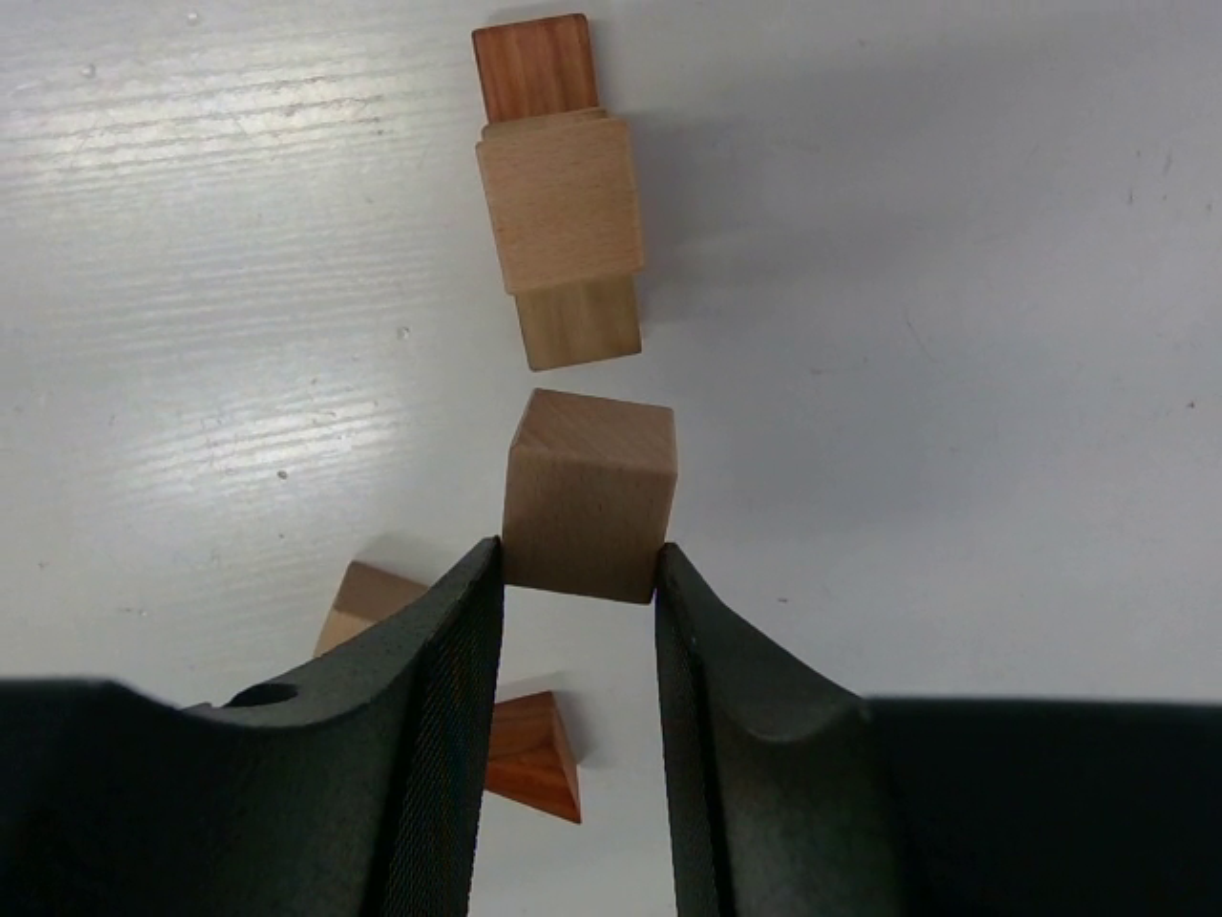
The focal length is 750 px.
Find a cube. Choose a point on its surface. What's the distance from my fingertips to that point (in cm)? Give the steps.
Where the fingertips would meet: pixel (578, 552), depth ≈ 14.9 cm
Cube: pixel (592, 476), depth ≈ 13.2 cm
Ahead = object depth - fingertip depth = 13.2 - 14.9 = -1.7 cm
Right of the fingertips ≈ 0.3 cm
Down from the fingertips ≈ -1.5 cm
Distance = √(ahead² + right² + down²) = √((-1.7)² + 0.3² + (-1.5)²) = 2.3 cm
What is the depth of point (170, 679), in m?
0.271
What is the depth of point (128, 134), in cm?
20.1
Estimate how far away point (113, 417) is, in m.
0.231
